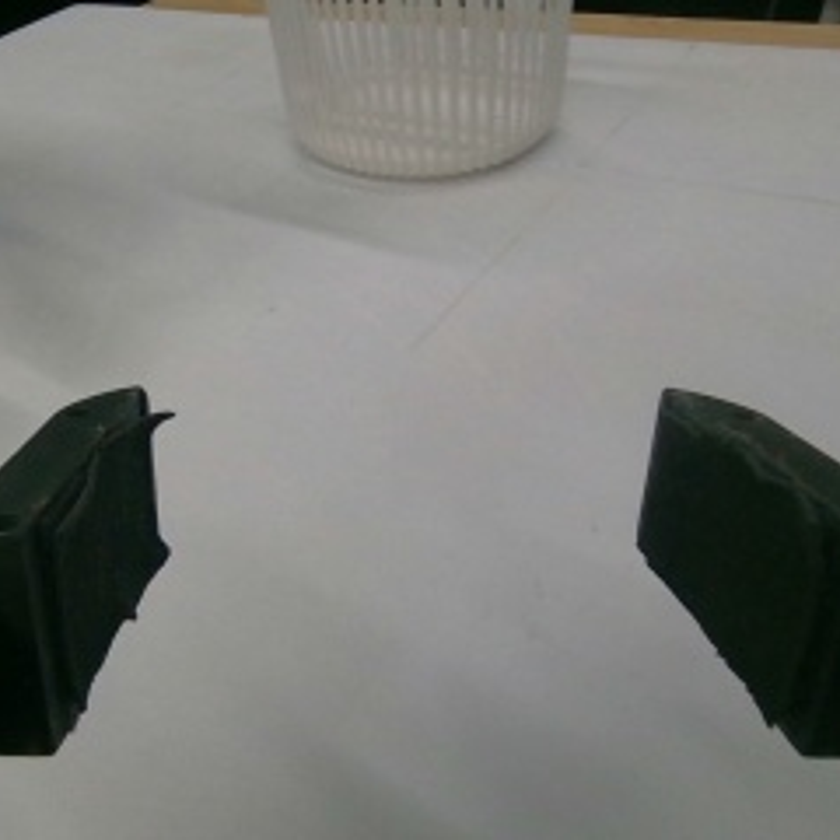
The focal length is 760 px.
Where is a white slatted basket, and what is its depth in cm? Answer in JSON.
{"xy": [425, 78], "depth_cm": 28.8}
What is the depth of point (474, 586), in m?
0.17
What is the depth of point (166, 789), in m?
0.15
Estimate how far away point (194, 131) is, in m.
0.40
